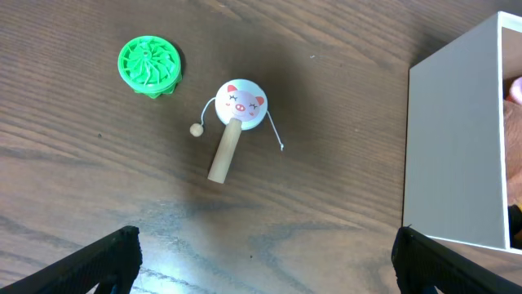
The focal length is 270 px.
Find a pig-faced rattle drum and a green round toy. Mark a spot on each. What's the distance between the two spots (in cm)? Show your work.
Pig-faced rattle drum: at (241, 103), depth ≈ 25.1 cm
Green round toy: at (149, 61), depth ≈ 22.6 cm
Offset in the image plane ≈ 8.3 cm
Depth offset = 25.1 - 22.6 = 2.5 cm
Distance = √(offset in the image plane² + depth offset²) = √(8.3² + 2.5²) = 8.7 cm
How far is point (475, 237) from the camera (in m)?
0.188
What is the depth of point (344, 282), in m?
0.248
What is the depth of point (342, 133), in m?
0.277
